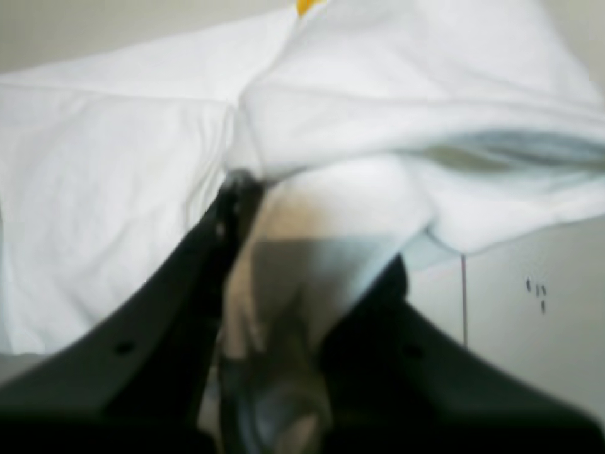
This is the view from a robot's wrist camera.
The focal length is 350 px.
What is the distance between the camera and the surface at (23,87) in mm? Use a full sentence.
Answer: Relative to the camera, the surface at (23,87) sits at a depth of 223mm.
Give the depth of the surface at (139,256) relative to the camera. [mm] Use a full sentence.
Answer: From the lens, the surface at (139,256) is about 206mm away.
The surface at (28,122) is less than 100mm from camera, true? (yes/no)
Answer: no
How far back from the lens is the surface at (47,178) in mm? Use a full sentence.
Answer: The estimated depth of the surface at (47,178) from the camera is 215mm.
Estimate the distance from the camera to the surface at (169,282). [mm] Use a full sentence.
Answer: The surface at (169,282) lies at roughly 73mm from the camera.
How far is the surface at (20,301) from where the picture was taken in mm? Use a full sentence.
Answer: The depth at the surface at (20,301) is 216mm.
